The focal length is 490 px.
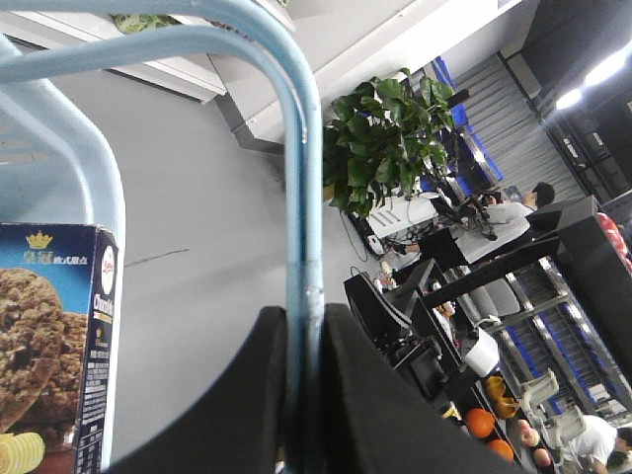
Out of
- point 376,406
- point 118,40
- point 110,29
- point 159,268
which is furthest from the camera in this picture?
point 110,29

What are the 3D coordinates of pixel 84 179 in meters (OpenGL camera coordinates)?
(-0.115, 0.019, -0.258)

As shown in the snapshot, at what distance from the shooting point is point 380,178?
3.002 metres

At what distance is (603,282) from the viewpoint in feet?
4.184

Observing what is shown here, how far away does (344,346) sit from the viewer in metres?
0.094

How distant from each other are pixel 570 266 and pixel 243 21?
1493 mm

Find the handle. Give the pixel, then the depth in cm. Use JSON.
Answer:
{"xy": [296, 197], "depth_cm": 11.2}

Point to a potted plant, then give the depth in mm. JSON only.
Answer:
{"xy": [389, 137], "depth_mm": 3135}

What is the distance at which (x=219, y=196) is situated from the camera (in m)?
2.512

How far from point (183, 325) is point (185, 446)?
1.769 metres

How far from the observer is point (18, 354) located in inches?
8.45

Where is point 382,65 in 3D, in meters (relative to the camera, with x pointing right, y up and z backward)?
(0.490, 0.938, -3.068)

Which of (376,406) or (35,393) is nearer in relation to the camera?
(376,406)

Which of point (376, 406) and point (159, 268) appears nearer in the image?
point (376, 406)

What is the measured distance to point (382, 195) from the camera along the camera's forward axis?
336.9 centimetres

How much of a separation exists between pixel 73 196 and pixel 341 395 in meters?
0.222

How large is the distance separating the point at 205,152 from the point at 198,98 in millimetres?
417

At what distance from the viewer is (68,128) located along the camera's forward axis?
0.235 meters

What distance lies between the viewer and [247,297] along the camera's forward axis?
2217mm
